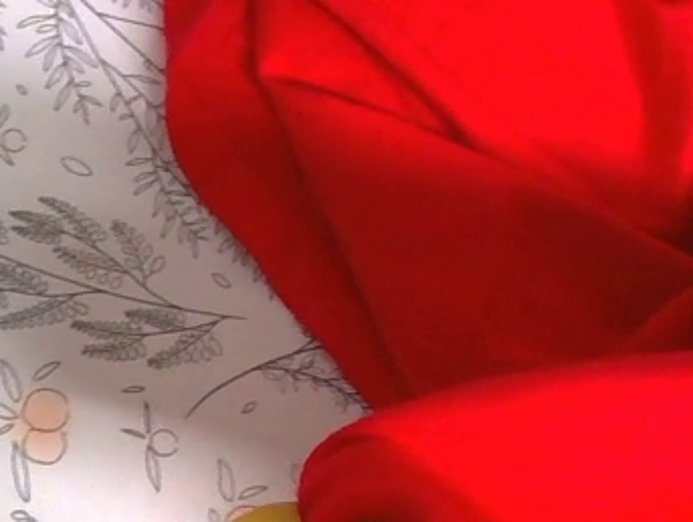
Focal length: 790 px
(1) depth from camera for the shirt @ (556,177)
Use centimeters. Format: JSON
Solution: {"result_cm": 24.7}
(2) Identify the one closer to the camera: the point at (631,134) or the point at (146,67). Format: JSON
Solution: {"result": "point at (146,67)"}
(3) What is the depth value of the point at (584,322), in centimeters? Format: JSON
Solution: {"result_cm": 23.1}
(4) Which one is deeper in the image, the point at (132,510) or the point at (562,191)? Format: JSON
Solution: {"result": "point at (562,191)"}
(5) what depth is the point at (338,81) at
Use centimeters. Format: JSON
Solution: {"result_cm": 22.4}
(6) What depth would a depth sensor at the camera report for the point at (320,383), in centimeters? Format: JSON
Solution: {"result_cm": 21.3}
